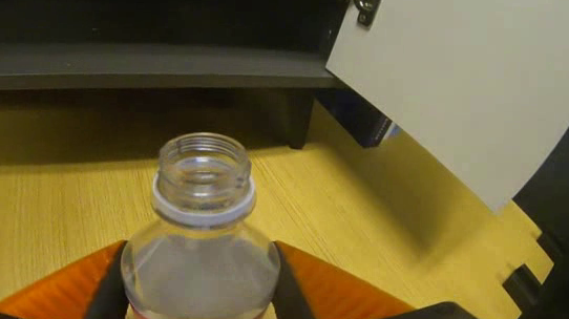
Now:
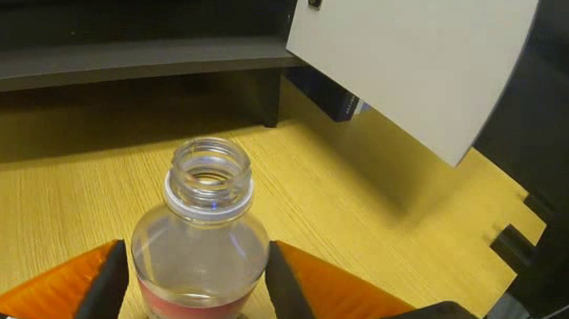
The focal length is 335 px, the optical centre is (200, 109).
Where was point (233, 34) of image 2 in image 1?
[268, 45]
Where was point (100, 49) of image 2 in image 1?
[123, 50]
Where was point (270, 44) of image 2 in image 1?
[308, 62]
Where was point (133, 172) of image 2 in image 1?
[146, 188]
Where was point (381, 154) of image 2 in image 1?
[407, 185]
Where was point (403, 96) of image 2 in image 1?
[451, 132]
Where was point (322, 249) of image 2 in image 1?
hidden
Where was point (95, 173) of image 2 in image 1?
[104, 187]
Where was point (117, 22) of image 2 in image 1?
[143, 21]
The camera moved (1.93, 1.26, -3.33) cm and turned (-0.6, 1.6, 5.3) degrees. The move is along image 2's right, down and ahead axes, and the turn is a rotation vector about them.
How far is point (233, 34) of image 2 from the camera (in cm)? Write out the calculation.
Match in image 1: (268, 45)
Lens distortion: too large to triangulate
Depth by eye ~ 41.9 cm
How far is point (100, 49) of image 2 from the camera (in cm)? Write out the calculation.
Match in image 1: (123, 50)
Lens distortion: too large to triangulate
Depth by eye ~ 35.2 cm
